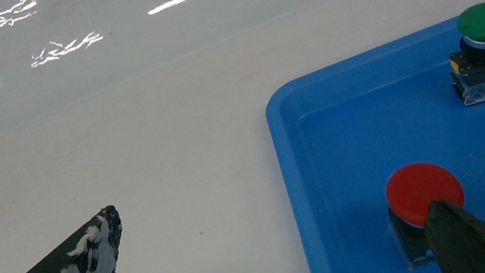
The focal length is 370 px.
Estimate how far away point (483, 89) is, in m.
0.29
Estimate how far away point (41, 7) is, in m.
0.49
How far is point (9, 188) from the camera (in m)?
0.46
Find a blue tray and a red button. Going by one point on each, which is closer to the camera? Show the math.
Blue tray: pixel (381, 111), depth ≈ 33.0 cm
Red button: pixel (418, 184), depth ≈ 19.9 cm
Comparison: 19.9 < 33.0
Closer to the camera: red button
